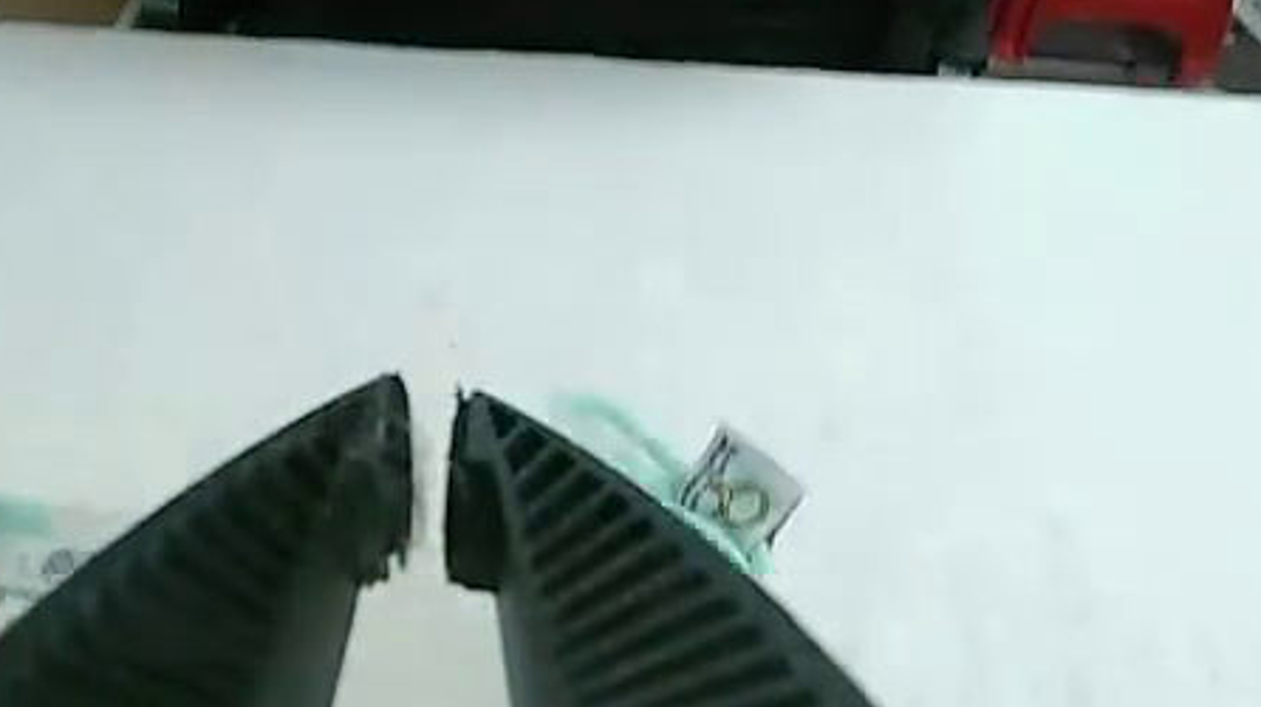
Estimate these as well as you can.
Hey, how wide's the tag at [736, 487]?
29 mm
How far from the camera would you say the tag at [736, 487] is?
[1] 353 mm
[2] 165 mm
[3] 756 mm
[4] 77 mm
1
